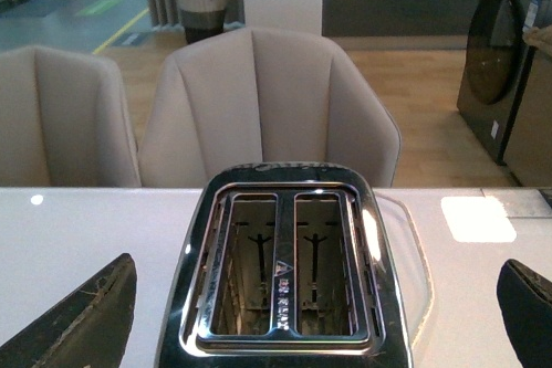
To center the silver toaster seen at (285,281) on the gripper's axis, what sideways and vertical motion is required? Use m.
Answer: left: 0.004, down: 0.137
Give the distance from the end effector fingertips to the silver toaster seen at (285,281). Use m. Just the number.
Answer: 0.196
